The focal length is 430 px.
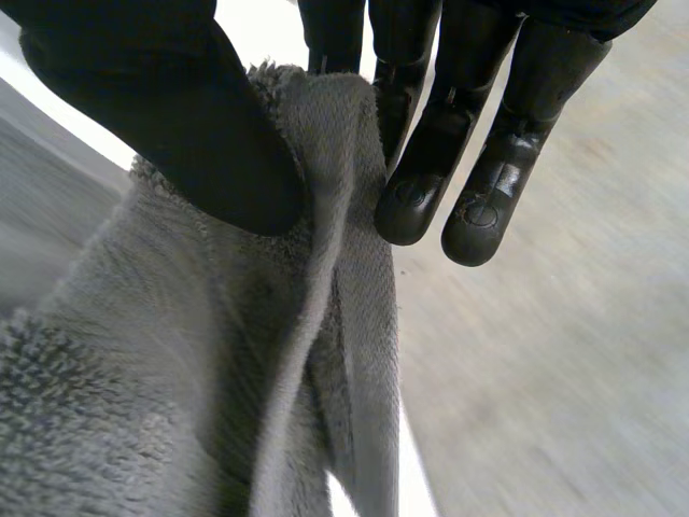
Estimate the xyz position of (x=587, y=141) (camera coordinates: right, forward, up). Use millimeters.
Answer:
(369, 629, 169)

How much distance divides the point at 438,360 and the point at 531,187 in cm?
29.6

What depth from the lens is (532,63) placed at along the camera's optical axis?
0.358ft

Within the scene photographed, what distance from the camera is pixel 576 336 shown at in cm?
54.2

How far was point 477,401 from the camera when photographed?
0.570 metres

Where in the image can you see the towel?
(215, 377)

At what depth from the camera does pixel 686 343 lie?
0.487 meters

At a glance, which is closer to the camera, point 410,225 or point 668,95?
point 410,225

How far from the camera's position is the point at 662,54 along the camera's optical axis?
0.629 m

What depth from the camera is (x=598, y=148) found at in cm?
61.8

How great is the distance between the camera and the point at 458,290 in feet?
2.096

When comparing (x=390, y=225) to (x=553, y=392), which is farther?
(x=553, y=392)

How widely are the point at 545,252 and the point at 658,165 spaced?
0.187 meters

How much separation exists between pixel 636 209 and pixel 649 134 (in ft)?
0.392

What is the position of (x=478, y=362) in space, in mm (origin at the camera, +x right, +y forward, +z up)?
(191, 588, -149)

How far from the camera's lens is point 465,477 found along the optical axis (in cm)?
54.4

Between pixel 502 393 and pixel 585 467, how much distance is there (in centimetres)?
11.9
